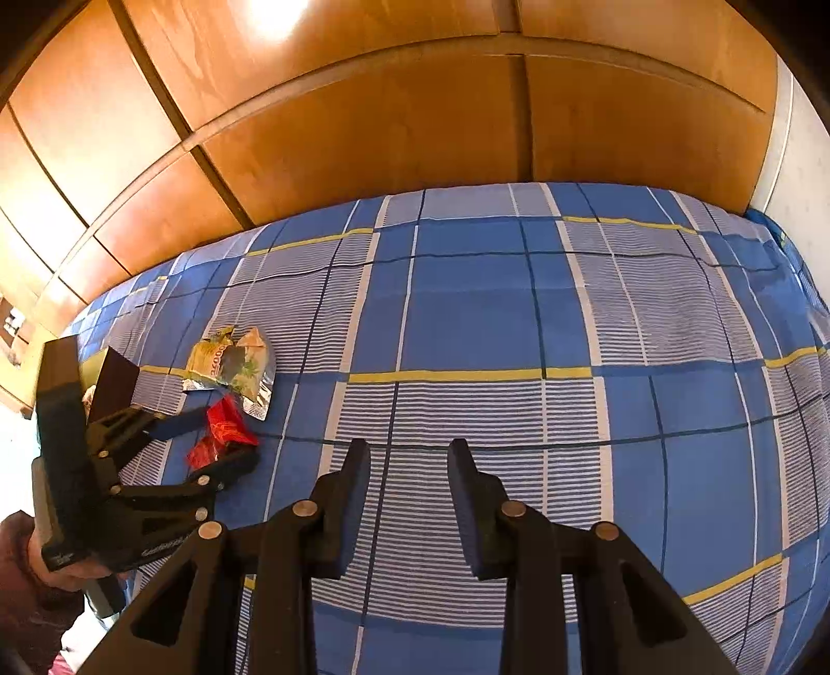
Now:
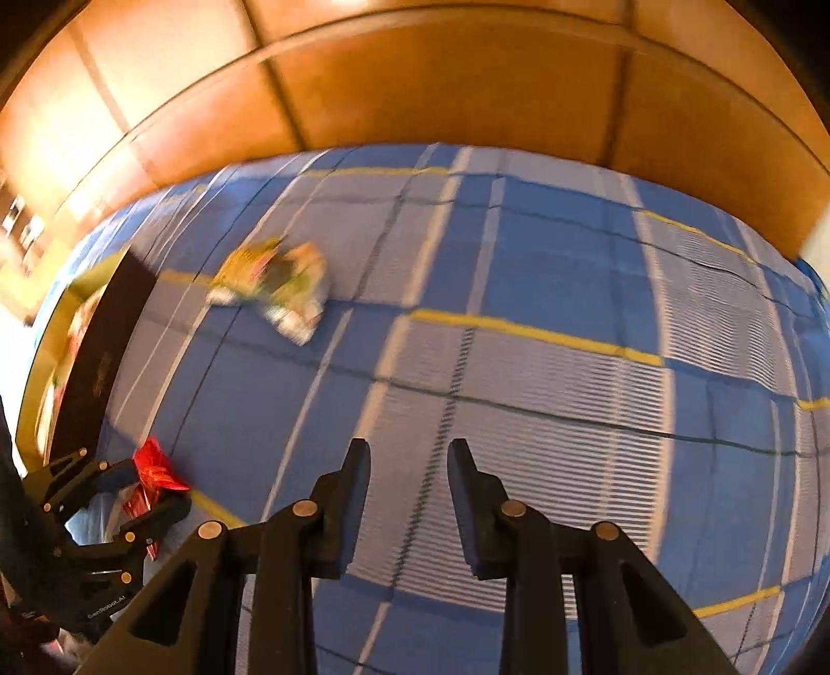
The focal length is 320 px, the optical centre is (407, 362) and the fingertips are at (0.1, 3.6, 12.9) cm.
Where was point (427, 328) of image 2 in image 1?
[362, 389]
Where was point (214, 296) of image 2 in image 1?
[188, 384]
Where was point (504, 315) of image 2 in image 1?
[426, 365]
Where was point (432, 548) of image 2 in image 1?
[392, 578]
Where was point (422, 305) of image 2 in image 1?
[355, 369]
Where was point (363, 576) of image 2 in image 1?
[337, 605]
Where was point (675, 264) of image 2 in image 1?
[601, 265]
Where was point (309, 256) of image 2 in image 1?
[258, 339]
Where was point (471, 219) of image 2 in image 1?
[395, 273]
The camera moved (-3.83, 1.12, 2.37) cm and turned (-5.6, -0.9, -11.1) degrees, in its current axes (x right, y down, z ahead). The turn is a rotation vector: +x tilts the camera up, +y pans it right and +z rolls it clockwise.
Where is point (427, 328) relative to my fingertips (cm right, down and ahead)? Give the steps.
Match in image 1: (362, 389)
Lens distortion: small
Corrected for the turn = (362, 389) rotated by (5.6, 0.9, 11.1) degrees = (366, 349)
Disparity in x = 366 - 427 = -61 px
Pixels from centre = 366 - 407 = -41 px
Depth = (focal length * move right - pixels from centre * move ahead) / disparity = (320 * (-3.83) - (-41) * 2.37) / (-61) = (-1225.6 - (-97.17)) / (-61) = -1128.43 / (-61) = 18.5 cm
Right of the camera = (x - centre x) * depth / focal length = (427 - 407) * 18.5 / 320 = 1.2 cm
Down from the camera = (y - centre y) * depth / focal length = (328 - 362) * 18.5 / 320 = -2.0 cm
From the fingertips = (right, down, depth) - fingertips = (1.2, -2.0, 18.5) - (0.1, 3.6, 12.9) = (1.1, -5.6, 5.6) cm
Would closing now pinch that exact spot? no
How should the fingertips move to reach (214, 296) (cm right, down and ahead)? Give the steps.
Match in image 1: (188, 384)
Lens distortion: too large to triangulate
Estimated depth ~ 21.5 cm
Right of the camera ~ -15.2 cm
Down from the camera ~ -5.2 cm
From the fingertips = (right, down, depth) - fingertips = (-15.2, -5.2, 21.5) - (0.1, 3.6, 12.9) = (-15.3, -8.8, 8.6) cm
Would closing now pinch that exact spot? no
